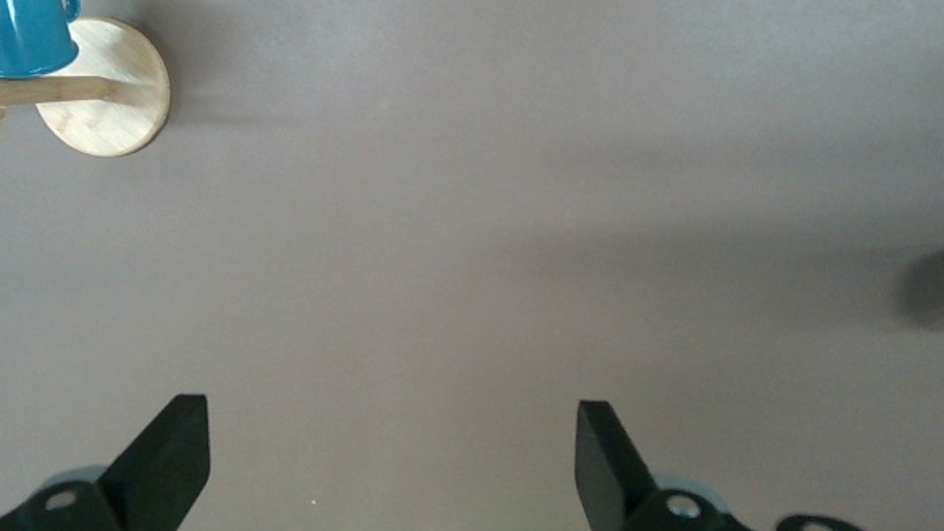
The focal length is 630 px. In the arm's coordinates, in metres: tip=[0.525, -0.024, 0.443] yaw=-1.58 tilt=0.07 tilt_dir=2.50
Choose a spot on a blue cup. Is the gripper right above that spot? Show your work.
Blue cup: at (16, 15)
Spot straight below the gripper: (442, 195)
Gap right in the image ≈ -0.298 m
Gap up in the image ≈ 0.155 m
Image right, in the arm's axes = (cos(yaw), sin(yaw)) = (cos(-1.58), sin(-1.58)) = (-0.009, -1.000)
Image up, in the arm's axes = (-sin(yaw), cos(yaw)) = (1.000, -0.009)
Move = gap right × image right + gap up × image up = -0.298 × (-0.009, -1.000) + 0.155 × (1.000, -0.009) = (0.158, 0.297) m
Target = tip + move = (0.525, -0.024) + (0.158, 0.297) = (0.683, 0.273) m
Length of the move = √(0.158² + 0.297²) = 0.336 m
Lined up (within 0.02 m)? 0.336 ≥ 0.02, so no
